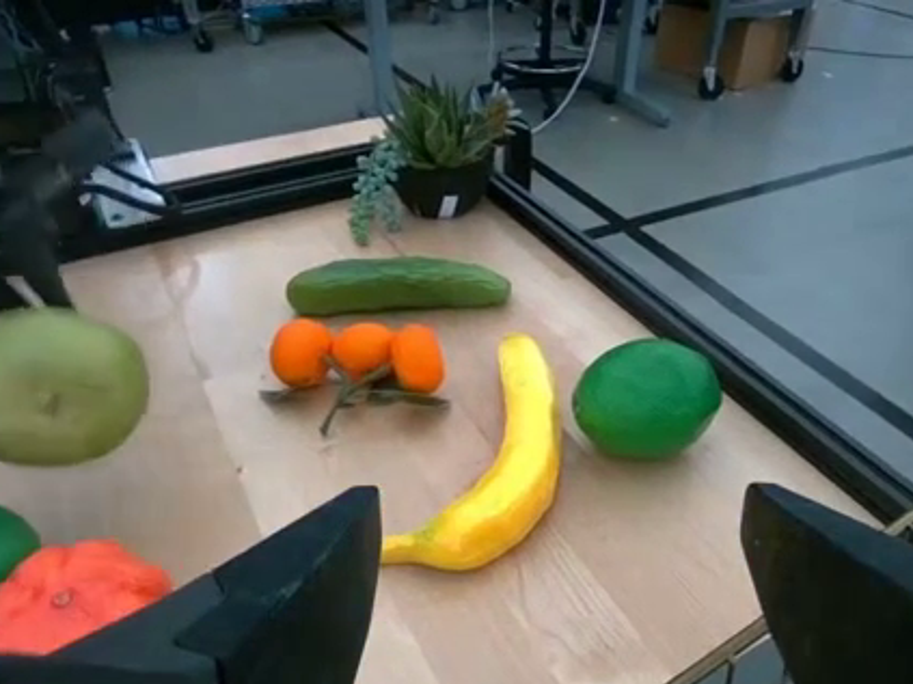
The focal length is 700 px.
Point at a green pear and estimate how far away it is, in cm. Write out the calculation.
Pixel: (46, 376)
Edge pixels: (46, 309), (46, 464)
Size in pixels = 464 - 309 = 155 px
True size ~ 6.9 cm
Depth = focal length * true size / size in pixels = 700 * 6.9 / 155 = 31.2 cm
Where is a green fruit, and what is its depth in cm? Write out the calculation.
Pixel: (646, 398)
Edge pixels: (598, 447), (693, 352)
Size in pixels = sqrt((693 - 598)**2 + (447 - 352)**2) = 134 px
True size ~ 7.5 cm
Depth = focal length * true size / size in pixels = 700 * 7.5 / 134 = 39.2 cm
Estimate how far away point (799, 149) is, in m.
2.89
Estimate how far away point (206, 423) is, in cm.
43.1
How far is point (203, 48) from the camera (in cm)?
375.6
